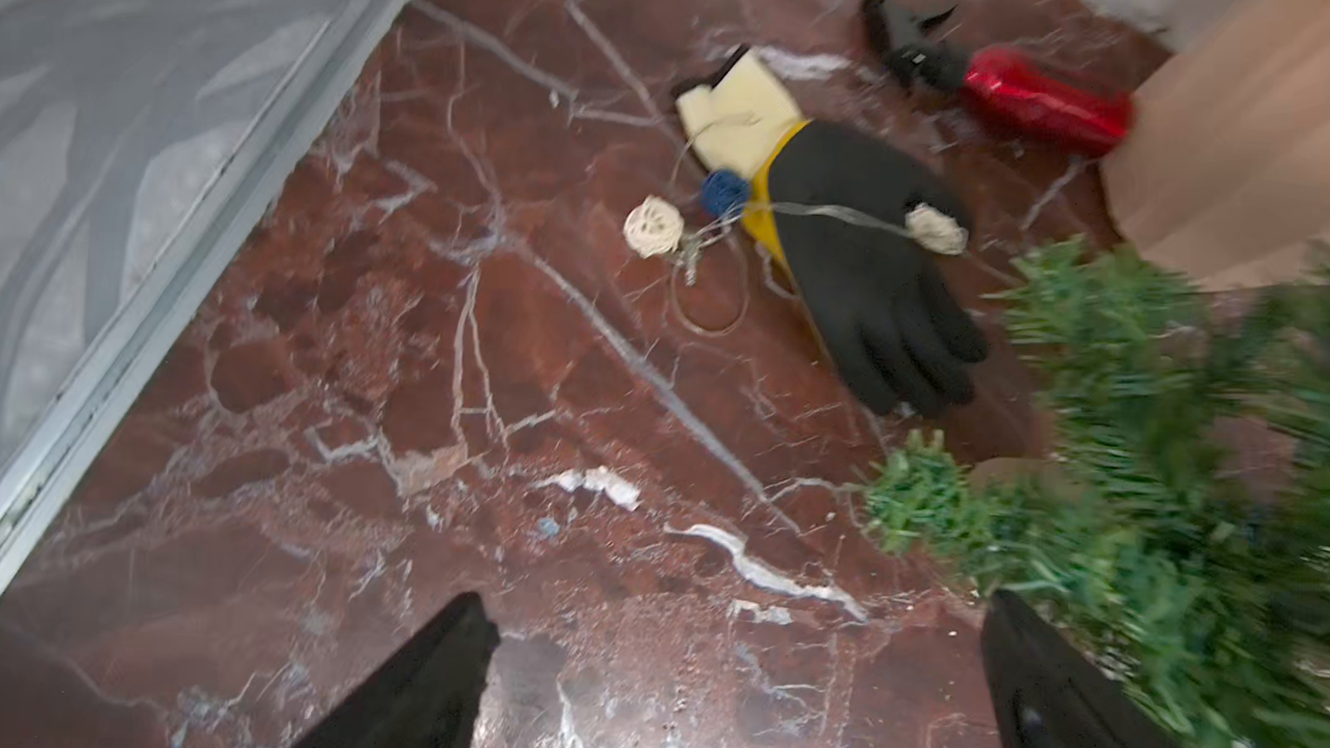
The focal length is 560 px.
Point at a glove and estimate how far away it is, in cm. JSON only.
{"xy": [898, 335], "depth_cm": 33.5}
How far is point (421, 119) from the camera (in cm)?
31.7
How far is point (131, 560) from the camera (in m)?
0.252
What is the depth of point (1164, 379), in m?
0.202
